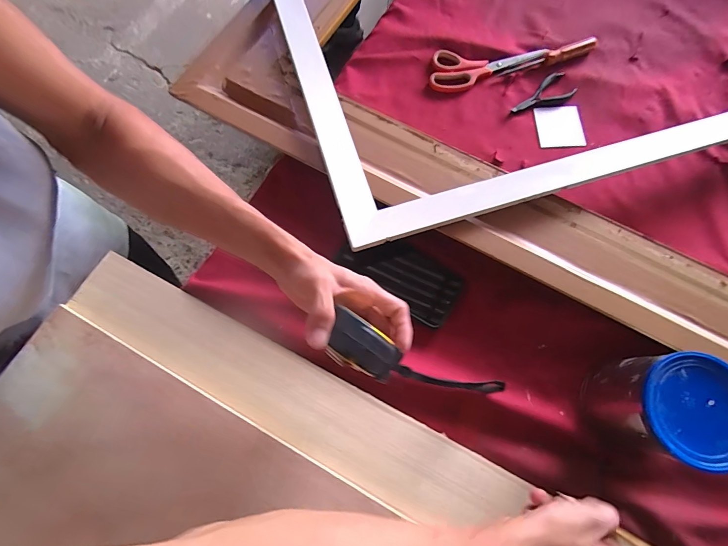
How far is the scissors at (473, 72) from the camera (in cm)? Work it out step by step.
Edge pixels: (430, 63), (544, 60)
Real span across the line of sight ≈ 18.0 cm
Span in pixels = sqrt((544 - 430)^2 + (63 - 60)^2) = 114 px
Focal length ≈ 350 px
Depth = focal length * real span / span in pixels = 350 * 18.0 / 114 = 55.3 cm
